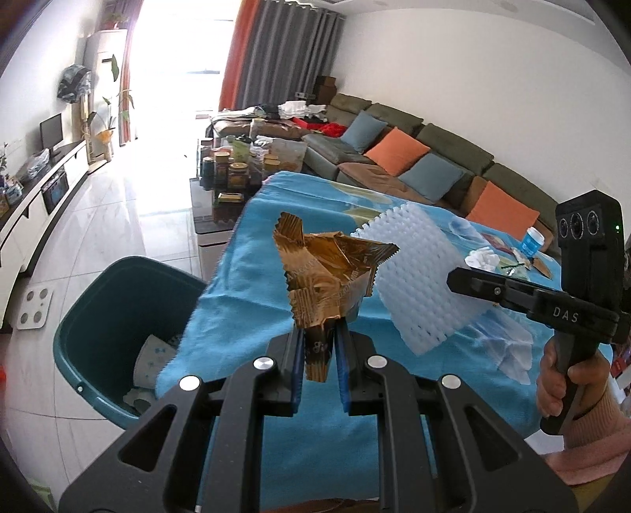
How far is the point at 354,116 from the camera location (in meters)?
2.38

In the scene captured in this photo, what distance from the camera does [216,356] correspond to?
149 mm

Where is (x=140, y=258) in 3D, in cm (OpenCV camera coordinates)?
(-23.3, 0.4, 25.7)

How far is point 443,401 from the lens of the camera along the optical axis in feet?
0.18

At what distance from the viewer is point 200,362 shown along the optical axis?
0.472ft

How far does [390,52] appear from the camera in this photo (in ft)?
6.77

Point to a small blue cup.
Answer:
[531,242]

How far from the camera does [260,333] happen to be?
17.5cm

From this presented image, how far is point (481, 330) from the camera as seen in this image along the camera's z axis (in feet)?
0.79

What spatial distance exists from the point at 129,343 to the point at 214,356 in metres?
0.23

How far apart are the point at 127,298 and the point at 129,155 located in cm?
303.3

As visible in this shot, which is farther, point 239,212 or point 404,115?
point 404,115

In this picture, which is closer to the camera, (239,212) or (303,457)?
(303,457)

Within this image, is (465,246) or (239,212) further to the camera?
(239,212)

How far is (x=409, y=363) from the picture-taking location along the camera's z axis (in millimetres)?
187

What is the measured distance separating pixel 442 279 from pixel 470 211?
1607 mm

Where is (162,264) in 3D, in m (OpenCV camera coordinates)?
(-0.202, 0.012, 0.268)

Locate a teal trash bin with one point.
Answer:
(99,316)

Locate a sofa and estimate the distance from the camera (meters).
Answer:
(414, 158), 1.718 meters

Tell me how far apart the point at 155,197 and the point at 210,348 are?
1.94 m

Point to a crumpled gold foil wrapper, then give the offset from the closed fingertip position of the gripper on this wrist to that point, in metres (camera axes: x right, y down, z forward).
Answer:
[327, 276], offset (0.004, -0.025, -0.025)
